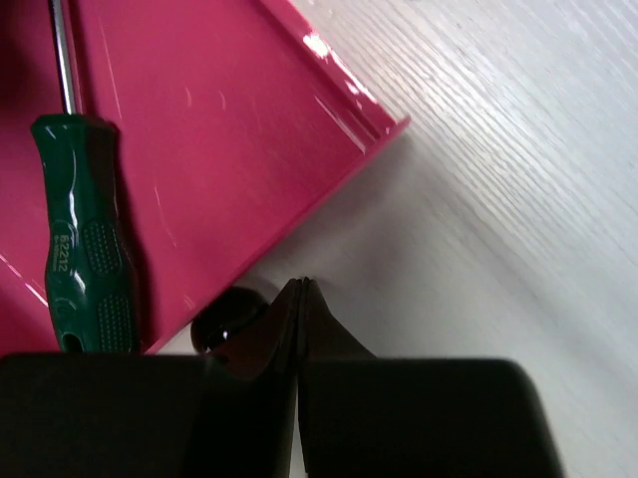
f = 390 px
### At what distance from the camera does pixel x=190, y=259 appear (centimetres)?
Approximately 15.9 centimetres.

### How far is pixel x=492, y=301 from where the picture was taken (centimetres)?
13.9 centimetres.

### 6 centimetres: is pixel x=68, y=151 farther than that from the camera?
yes

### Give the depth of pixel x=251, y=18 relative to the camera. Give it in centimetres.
About 13.5 centimetres.

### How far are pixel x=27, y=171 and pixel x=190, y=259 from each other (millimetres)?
Around 81 millimetres, point to point.

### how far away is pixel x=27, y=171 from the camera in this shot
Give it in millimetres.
Close to 164 millimetres.

